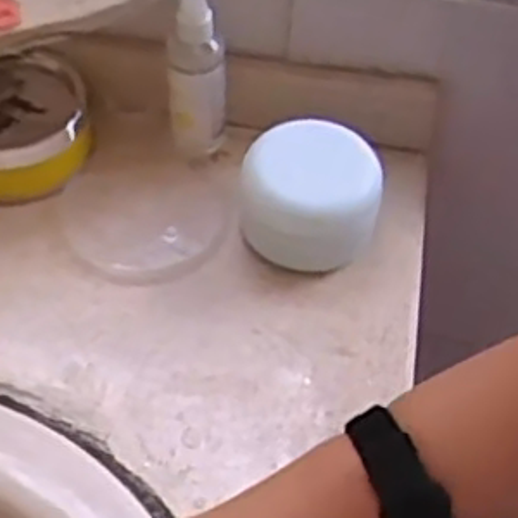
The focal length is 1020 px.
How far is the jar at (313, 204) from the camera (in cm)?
67.3
